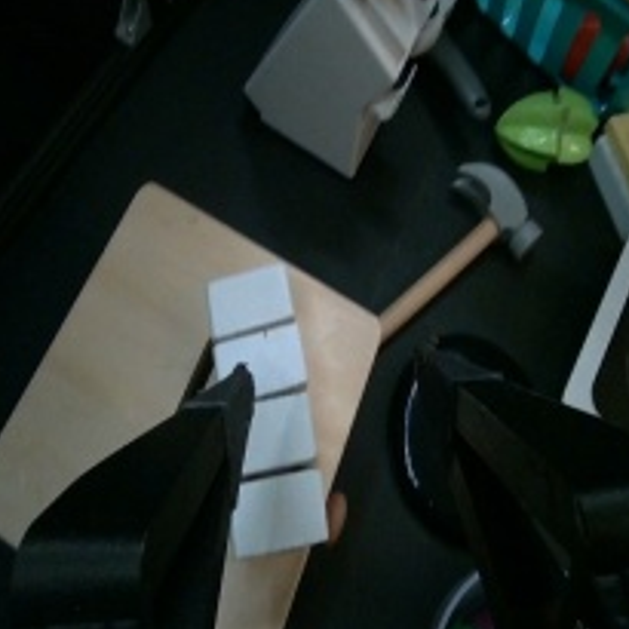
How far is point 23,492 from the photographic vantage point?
20.6cm

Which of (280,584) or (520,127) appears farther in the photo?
(520,127)

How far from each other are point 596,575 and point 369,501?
0.262 m

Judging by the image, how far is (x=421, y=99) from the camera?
42.2cm

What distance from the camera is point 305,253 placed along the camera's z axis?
0.373 m

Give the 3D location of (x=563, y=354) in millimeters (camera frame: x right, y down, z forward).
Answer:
(184, 22, 350)

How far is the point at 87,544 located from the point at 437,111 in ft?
1.335

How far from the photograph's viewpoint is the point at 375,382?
346 mm

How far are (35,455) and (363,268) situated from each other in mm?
237

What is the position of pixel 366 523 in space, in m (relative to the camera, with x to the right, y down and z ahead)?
(0.035, 0.105, 0.322)

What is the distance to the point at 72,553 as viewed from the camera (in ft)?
0.234

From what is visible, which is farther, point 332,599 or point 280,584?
point 332,599

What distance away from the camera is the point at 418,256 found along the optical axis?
0.375 meters

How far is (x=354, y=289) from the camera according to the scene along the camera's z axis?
365 mm

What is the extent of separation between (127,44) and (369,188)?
0.828 feet

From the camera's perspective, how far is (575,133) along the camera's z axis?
1.246 ft

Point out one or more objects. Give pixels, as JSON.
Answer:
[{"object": "white sushi roll", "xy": [262, 409]}, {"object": "wooden box", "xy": [148, 397]}]

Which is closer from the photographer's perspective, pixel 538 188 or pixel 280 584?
pixel 280 584
